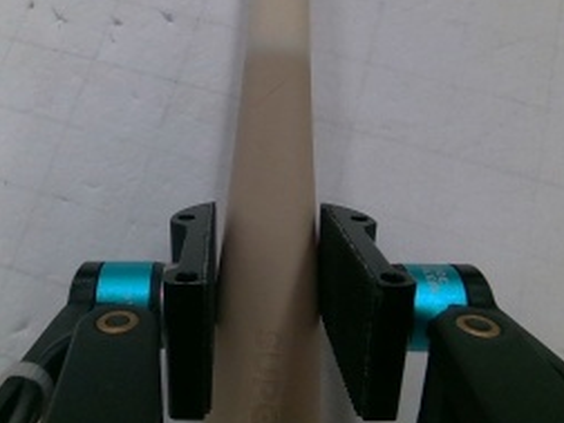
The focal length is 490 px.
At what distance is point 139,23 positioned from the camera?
0.434 ft

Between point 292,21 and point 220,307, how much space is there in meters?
0.068

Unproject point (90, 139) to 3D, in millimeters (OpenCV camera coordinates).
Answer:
(-50, -19, 122)

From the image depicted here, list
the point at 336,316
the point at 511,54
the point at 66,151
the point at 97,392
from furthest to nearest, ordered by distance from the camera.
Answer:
the point at 511,54
the point at 66,151
the point at 336,316
the point at 97,392

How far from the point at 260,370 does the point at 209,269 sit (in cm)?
2.0

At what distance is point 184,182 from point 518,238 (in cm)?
8.4

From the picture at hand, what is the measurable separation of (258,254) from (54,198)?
60 millimetres

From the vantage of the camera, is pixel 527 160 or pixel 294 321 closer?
pixel 294 321

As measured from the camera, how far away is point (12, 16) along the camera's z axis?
12.9 centimetres

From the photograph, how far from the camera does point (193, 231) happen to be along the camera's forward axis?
8.6cm

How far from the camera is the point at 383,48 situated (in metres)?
0.138

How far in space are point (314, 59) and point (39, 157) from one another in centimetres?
7.8

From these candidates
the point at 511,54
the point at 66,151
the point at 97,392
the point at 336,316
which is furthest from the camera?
the point at 511,54

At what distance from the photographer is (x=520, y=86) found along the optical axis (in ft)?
0.459

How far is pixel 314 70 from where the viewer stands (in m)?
0.134

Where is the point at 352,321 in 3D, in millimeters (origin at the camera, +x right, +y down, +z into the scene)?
(11, 18, 80)

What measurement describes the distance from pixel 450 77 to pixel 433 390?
3.71 inches

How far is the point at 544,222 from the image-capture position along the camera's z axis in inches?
5.13

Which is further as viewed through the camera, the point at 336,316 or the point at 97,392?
the point at 336,316

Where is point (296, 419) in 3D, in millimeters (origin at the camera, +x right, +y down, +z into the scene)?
(2, 35, 82)

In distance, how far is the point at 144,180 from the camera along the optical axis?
0.397 feet

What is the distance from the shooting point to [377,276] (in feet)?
0.243
